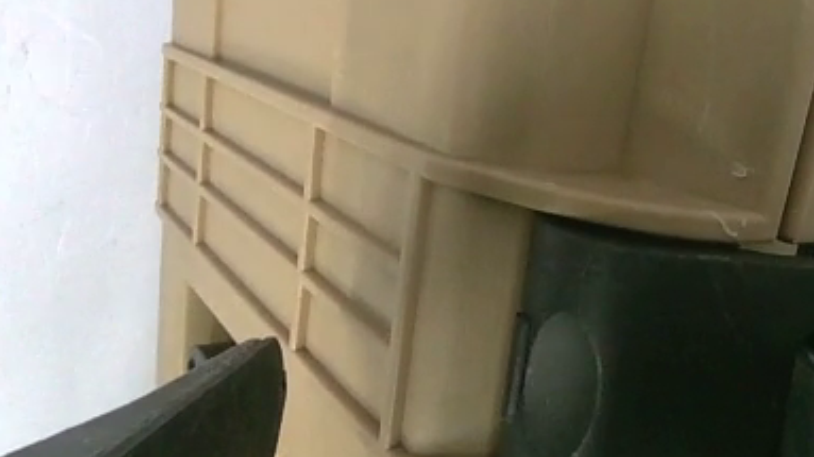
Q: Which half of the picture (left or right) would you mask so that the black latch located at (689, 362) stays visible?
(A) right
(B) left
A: (B) left
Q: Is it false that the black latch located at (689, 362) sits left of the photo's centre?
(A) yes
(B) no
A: (A) yes
